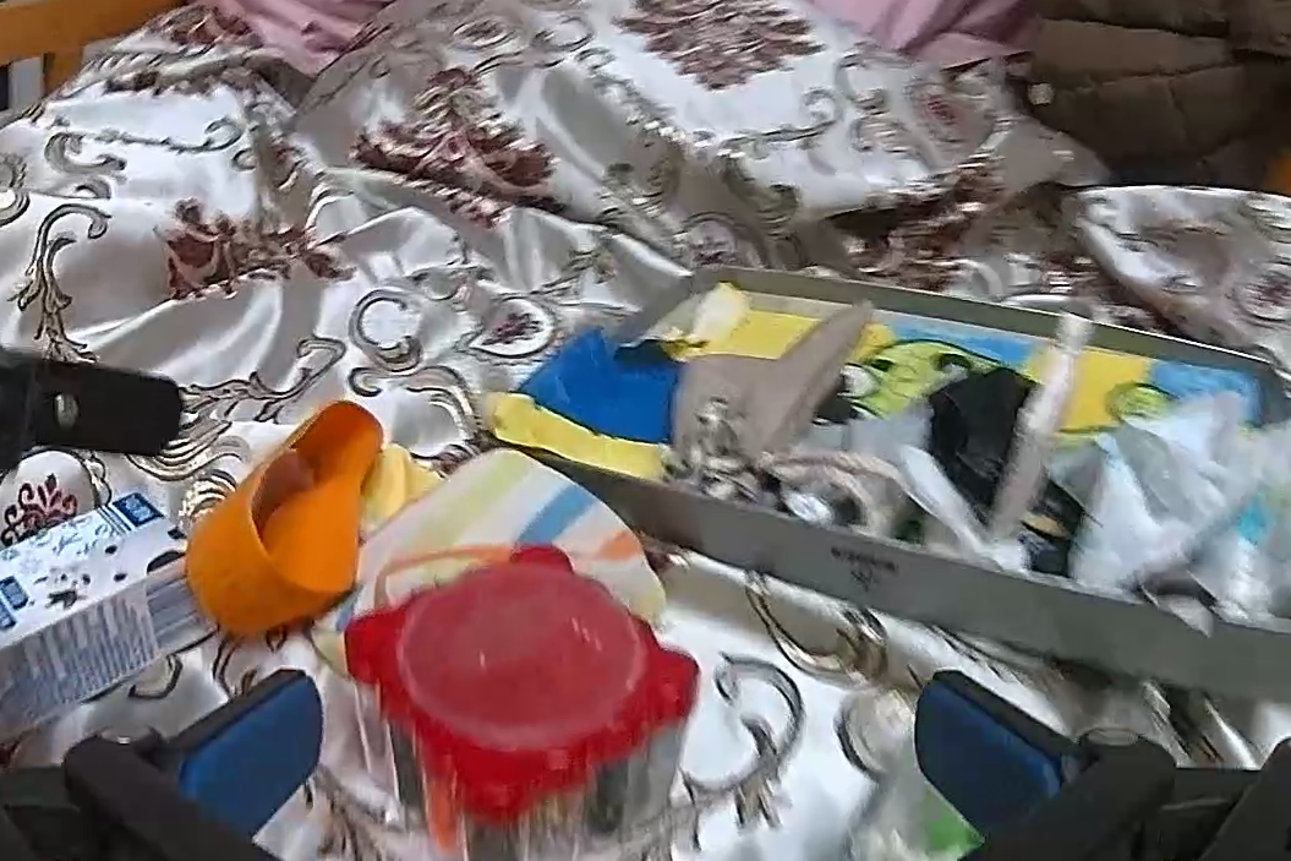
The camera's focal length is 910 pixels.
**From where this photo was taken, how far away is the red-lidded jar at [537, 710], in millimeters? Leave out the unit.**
238

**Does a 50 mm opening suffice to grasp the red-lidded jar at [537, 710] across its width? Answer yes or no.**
no

